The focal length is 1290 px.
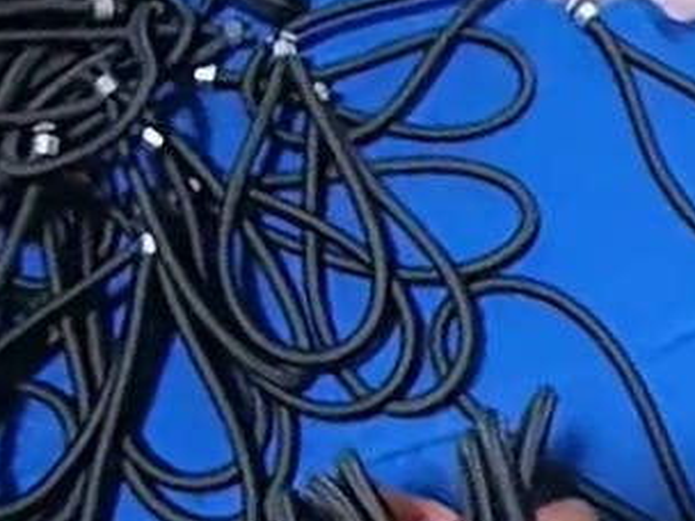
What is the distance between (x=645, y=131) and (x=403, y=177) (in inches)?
4.78

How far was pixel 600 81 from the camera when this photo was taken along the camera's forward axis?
0.633m

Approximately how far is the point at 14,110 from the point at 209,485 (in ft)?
0.607

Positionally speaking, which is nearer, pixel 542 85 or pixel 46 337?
pixel 46 337

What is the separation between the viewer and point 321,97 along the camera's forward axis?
0.601 metres

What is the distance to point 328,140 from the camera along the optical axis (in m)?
0.580

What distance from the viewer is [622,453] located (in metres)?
0.551

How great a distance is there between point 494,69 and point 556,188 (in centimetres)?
7.5

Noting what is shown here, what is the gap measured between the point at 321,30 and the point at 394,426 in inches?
7.93

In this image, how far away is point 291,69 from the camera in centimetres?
59.9

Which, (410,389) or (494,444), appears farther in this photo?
(410,389)

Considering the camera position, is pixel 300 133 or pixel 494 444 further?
pixel 300 133

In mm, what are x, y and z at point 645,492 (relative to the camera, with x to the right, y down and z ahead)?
(124, 96, 545)

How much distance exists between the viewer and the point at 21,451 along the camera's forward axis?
21.25 inches

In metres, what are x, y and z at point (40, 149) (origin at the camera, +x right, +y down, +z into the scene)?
(-0.129, -0.047, 0.538)

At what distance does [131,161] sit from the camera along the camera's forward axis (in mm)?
574

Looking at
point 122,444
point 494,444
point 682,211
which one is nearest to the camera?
point 494,444

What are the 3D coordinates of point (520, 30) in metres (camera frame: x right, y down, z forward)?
(0.087, -0.116, 0.648)

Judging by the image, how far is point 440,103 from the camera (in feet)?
2.066

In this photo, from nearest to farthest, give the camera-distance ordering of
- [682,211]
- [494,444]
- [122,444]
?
[494,444] → [122,444] → [682,211]

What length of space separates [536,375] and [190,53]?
0.749 feet

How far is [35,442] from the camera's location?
21.41 inches

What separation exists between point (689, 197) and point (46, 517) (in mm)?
317
